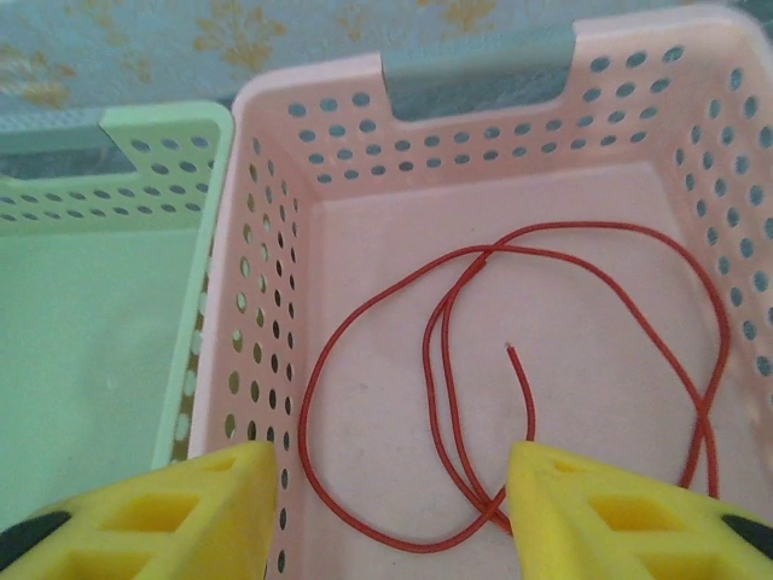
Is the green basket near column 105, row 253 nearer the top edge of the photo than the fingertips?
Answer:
yes
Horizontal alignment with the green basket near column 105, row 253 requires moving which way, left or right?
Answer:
left
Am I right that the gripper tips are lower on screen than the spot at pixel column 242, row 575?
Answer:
no
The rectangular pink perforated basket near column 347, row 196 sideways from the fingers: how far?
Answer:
2.5 centimetres to the left
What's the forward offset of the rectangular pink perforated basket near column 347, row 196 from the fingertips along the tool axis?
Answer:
19.2 centimetres
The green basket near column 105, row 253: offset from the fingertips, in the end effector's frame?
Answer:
16.9 centimetres to the left, 3.1 centimetres down, 18.9 centimetres forward
